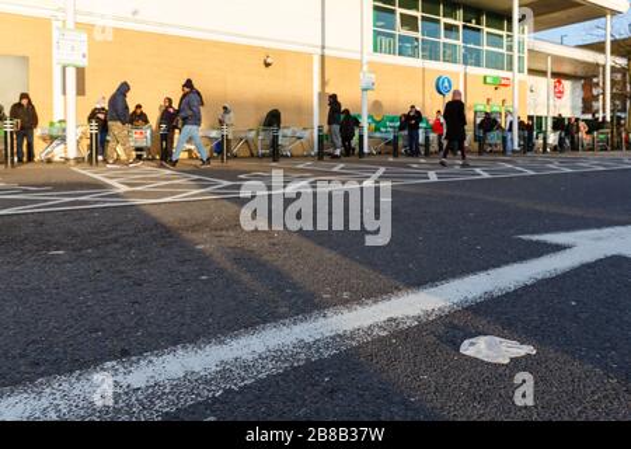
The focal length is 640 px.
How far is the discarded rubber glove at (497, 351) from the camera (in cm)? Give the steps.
Edge pixels: (467, 338), (534, 354)
Actual size ≈ 29.7 cm
Size in the image = √((534 - 467)² + (354 - 338)²) = 69 px
Distance = focal length × actual size / size in the image = 640 × 29.7 / 69 = 275.5 cm
